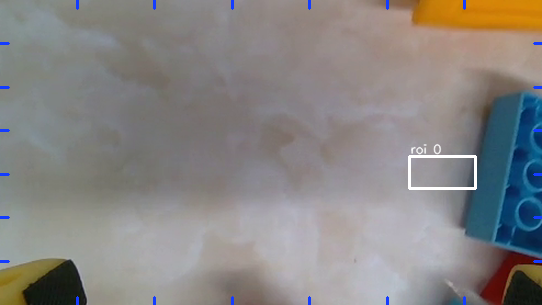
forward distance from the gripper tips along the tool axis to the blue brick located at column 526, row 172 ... 3.1 inches
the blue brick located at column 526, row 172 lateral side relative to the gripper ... right
